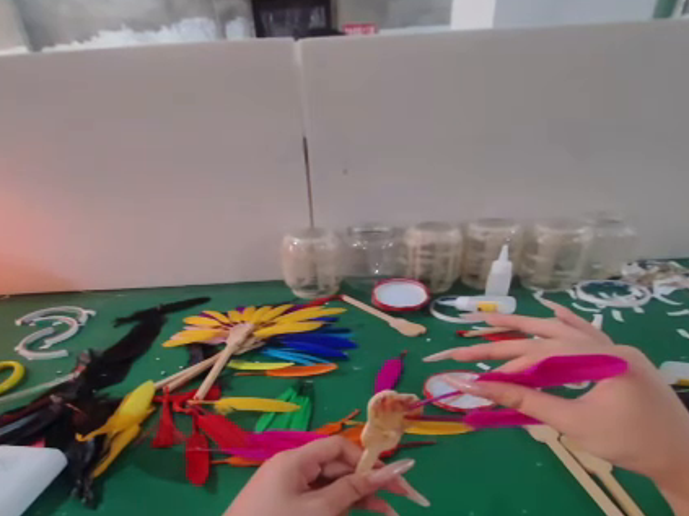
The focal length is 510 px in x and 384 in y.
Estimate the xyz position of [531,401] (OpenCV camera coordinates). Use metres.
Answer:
(0.093, 0.094, 0.246)

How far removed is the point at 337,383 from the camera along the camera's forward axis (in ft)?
1.667

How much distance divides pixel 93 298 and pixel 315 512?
669mm

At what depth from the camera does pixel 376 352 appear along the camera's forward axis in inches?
22.49

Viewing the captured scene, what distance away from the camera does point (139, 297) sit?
777mm

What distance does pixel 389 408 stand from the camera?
269mm

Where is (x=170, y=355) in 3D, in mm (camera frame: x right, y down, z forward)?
(-209, 154, 588)

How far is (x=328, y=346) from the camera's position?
1.920 ft

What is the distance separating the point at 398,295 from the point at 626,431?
17.58 inches

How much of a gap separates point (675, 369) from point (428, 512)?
333 mm

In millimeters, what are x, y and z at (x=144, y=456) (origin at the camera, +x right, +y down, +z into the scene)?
(-176, 229, 404)

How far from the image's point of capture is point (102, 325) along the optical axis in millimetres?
681

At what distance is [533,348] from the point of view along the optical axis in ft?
0.868

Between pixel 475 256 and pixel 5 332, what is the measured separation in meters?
0.663

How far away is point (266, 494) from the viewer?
0.244 meters

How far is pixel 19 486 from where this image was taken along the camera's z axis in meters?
0.346
